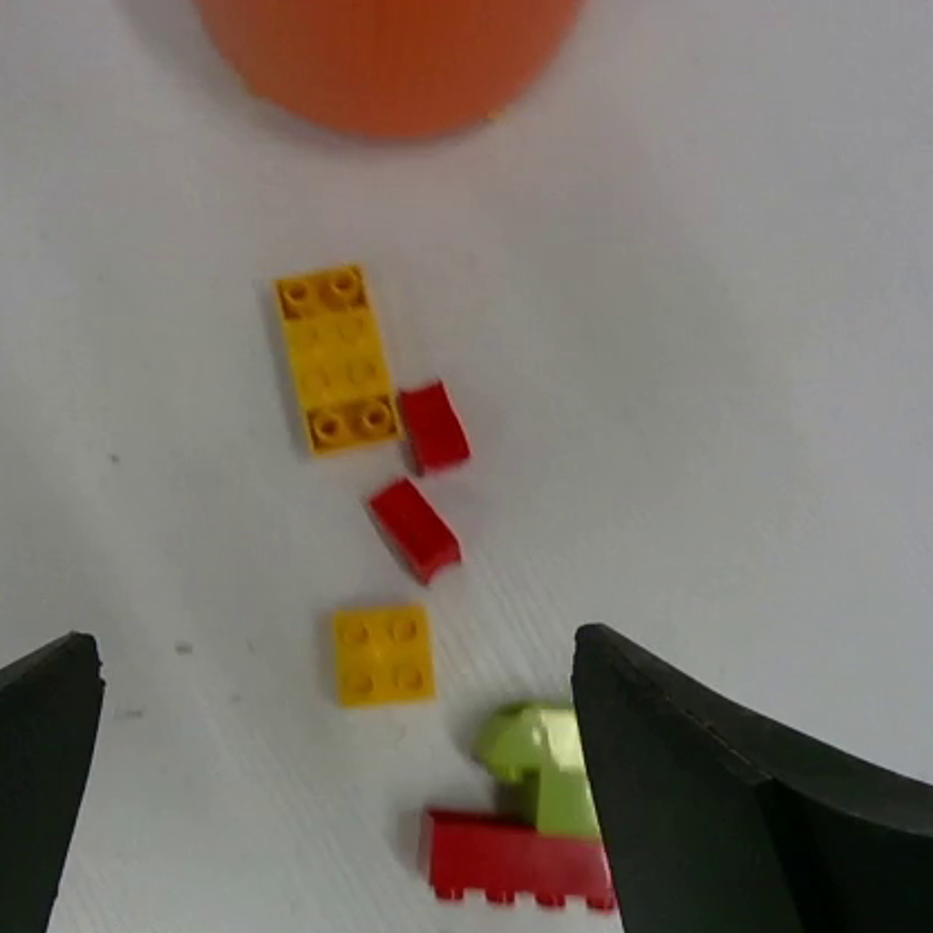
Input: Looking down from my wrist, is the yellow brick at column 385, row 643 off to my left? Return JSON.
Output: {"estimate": false}
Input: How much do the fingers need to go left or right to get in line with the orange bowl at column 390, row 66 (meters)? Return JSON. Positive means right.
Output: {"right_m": 0.014}
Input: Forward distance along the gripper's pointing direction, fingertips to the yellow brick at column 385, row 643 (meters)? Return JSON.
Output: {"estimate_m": 0.077}
